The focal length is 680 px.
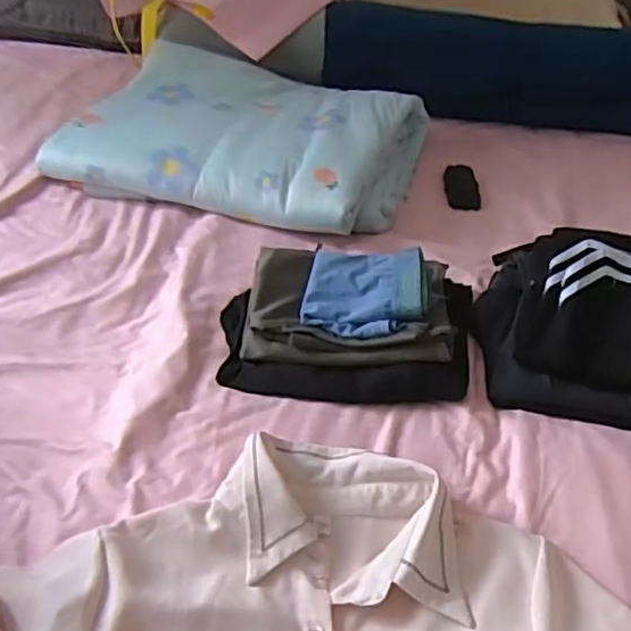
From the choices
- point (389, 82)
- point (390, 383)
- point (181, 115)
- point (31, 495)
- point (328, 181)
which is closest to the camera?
point (31, 495)

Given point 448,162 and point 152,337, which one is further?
point 448,162

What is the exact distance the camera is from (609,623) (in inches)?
21.69

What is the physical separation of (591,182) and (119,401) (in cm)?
83.3

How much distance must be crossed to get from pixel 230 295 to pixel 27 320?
0.236 meters

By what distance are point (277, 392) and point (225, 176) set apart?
1.248ft

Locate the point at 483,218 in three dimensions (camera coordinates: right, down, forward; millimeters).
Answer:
(263, -151, 1048)

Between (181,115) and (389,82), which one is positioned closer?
(181,115)

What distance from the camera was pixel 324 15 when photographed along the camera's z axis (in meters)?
1.234

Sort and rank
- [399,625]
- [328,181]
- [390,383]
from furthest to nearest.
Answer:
1. [328,181]
2. [390,383]
3. [399,625]

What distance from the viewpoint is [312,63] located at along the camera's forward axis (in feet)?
4.018

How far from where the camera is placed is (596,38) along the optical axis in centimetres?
120.5

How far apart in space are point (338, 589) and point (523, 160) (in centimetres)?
86.3

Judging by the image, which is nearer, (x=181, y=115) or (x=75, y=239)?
(x=75, y=239)

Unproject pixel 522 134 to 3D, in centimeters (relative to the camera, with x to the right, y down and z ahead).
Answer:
(38.9, -34.0, 126.0)

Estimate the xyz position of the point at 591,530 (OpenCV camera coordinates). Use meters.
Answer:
(0.260, 0.202, 0.618)

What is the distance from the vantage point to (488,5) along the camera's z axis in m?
1.578

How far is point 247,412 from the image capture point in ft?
2.369

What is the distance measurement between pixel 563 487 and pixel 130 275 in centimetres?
58.7

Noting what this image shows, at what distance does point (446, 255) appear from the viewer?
3.124ft

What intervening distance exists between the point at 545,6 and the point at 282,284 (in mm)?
1152

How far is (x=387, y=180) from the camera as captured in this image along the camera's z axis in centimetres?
104.9

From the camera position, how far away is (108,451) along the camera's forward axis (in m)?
0.677
